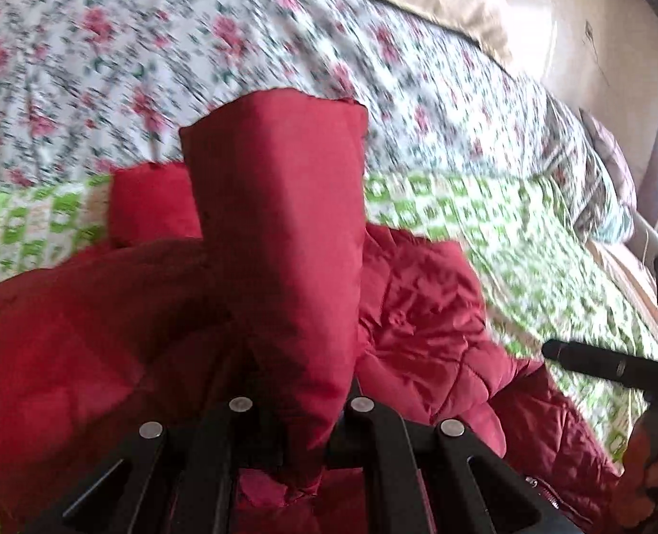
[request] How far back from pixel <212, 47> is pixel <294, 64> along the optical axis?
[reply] about 53 millimeters
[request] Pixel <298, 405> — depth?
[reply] about 71 millimeters
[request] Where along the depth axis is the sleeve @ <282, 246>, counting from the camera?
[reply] about 60 millimeters
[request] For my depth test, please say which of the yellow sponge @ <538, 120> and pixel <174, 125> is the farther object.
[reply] not in frame
